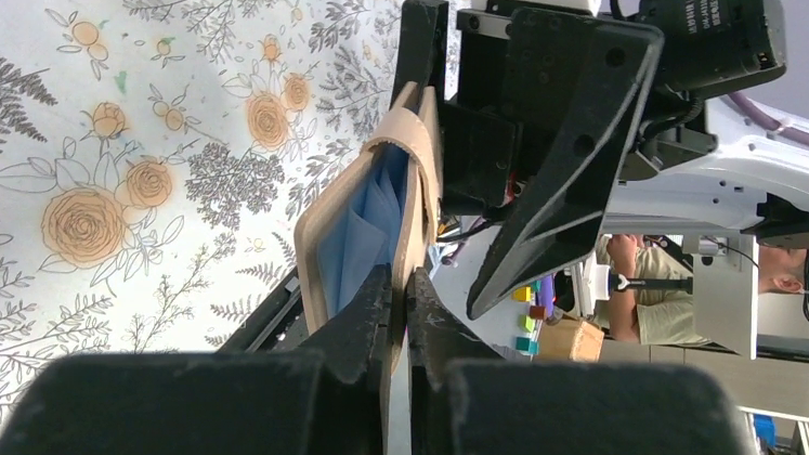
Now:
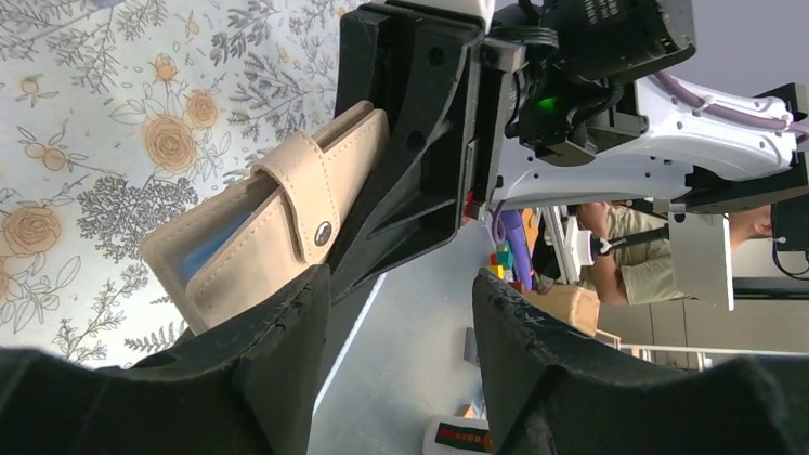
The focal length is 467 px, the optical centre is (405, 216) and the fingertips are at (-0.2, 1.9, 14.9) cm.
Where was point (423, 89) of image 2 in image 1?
[596, 90]
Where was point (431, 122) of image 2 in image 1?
[603, 127]
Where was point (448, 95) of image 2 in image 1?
[625, 99]
